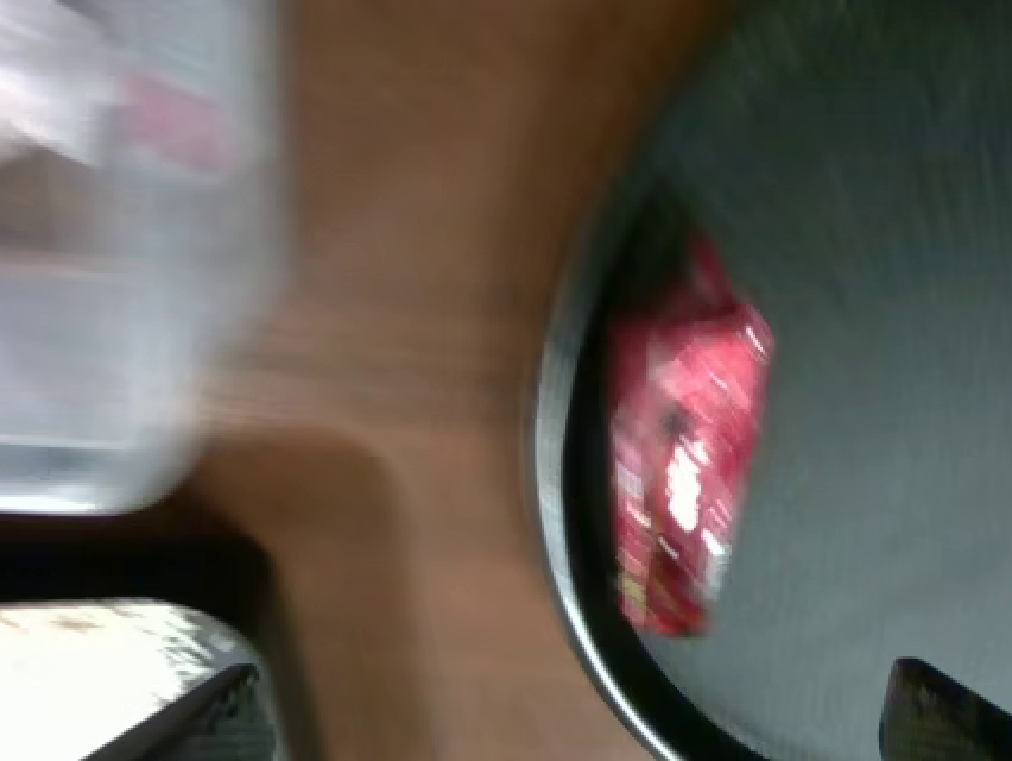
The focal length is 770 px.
Input: what length is the red snack wrapper
No need to be exact. Say it as you would aloud.
Output: eleven centimetres
Input: Width of the red snack wrapper greater than 2 centimetres? Answer yes or no.
Output: yes
